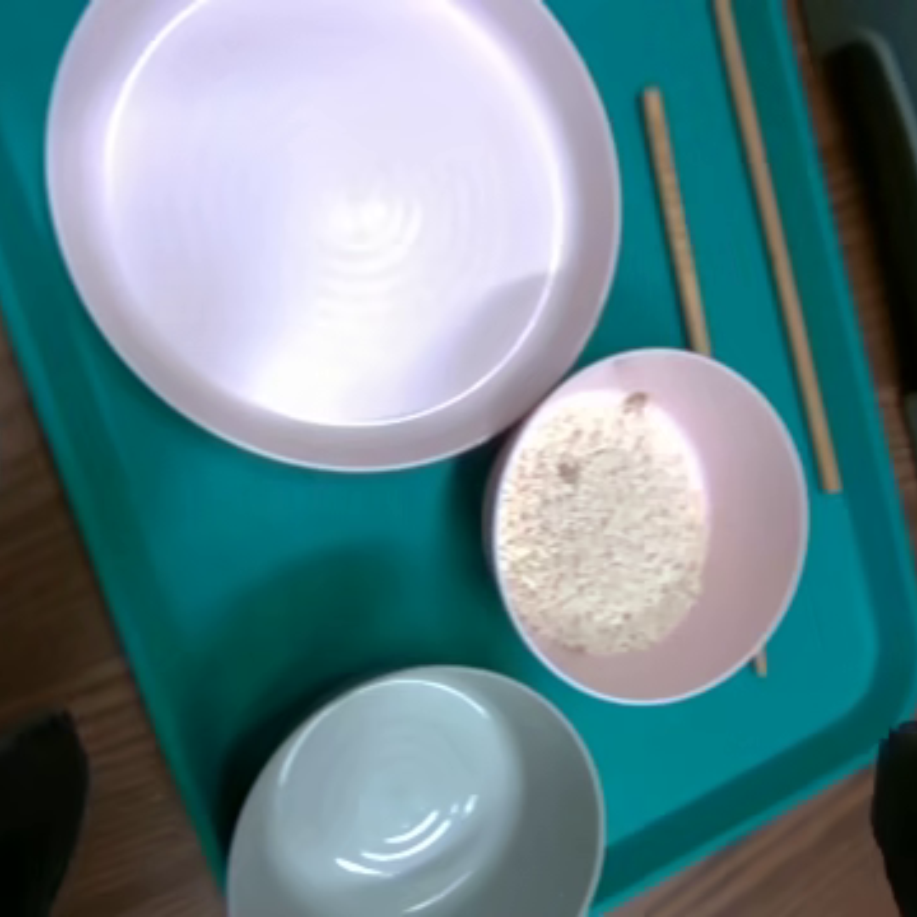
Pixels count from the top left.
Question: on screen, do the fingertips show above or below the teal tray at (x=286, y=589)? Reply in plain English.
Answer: In the photo, the fingertips are below the teal tray at (x=286, y=589).

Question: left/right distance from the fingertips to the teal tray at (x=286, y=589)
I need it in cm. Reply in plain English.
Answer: The sideways correction needed to align the end effector with the teal tray at (x=286, y=589) is 6.7 centimetres left.

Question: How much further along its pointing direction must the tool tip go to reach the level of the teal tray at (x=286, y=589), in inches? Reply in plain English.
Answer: Looking down the gripper's axis, the fingertips are behind the teal tray at (x=286, y=589) by 6.5 inches.

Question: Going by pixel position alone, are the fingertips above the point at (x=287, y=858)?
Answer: Yes.

